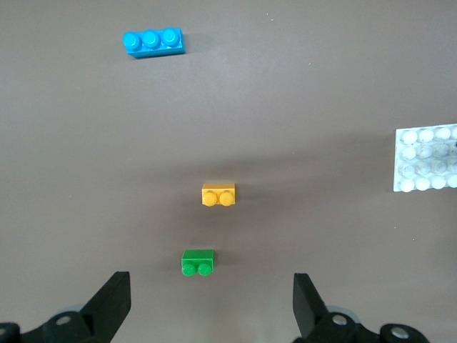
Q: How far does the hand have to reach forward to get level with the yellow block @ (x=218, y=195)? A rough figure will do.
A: 14 inches.
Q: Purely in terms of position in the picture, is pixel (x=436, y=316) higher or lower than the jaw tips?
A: Lower.
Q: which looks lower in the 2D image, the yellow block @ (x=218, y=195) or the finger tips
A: The finger tips.
